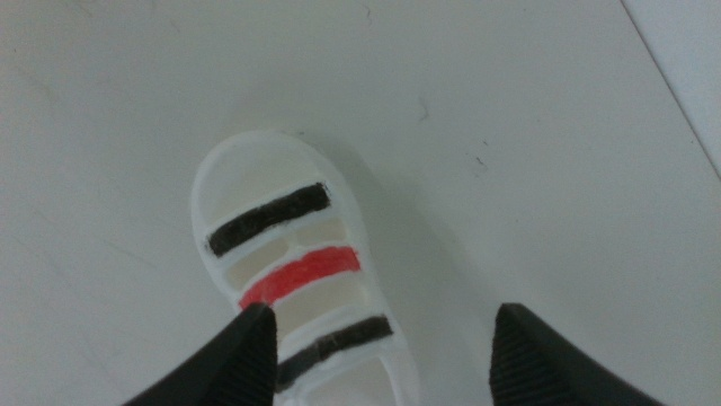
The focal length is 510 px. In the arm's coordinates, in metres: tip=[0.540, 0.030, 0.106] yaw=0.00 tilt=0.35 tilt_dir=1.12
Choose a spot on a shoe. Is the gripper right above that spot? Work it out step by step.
Shoe: pixel (295, 271)
Where the gripper would land: (350, 281)
Error right in the image ≈ -0.020 m
Error up in the image ≈ 0.006 m
Image right, in the arm's axes = (cos(yaw), sin(yaw)) = (cos(0.00), sin(0.00)) = (1.000, 0.000)
Image up, in the arm's axes = (-sin(yaw), cos(yaw)) = (0.000, 1.000)
Move = error right × image right + error up × image up = -0.020 × (1.000, 0.000) + 0.006 × (0.000, 1.000) = (-0.020, 0.006) m
Goal = tip + move = (0.540, 0.030) + (-0.020, 0.006) = (0.520, 0.036) m
Length of the move = √((-0.020)² + 0.006²) = 0.021 m
Lined up (within 0.02 m)? 0.021 ≥ 0.02, so no
